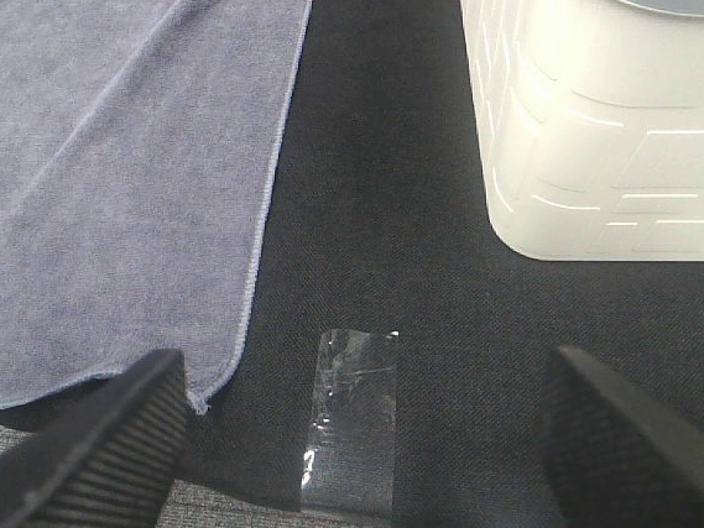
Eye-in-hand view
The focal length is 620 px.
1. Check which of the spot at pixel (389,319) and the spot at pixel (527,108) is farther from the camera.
The spot at pixel (389,319)
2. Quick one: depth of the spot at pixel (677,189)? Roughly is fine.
Approx. 0.29 metres
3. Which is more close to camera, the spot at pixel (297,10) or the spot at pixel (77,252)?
The spot at pixel (77,252)
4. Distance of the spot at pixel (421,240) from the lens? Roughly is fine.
Approx. 0.38 metres
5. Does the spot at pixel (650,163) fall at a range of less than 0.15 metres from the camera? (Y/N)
N
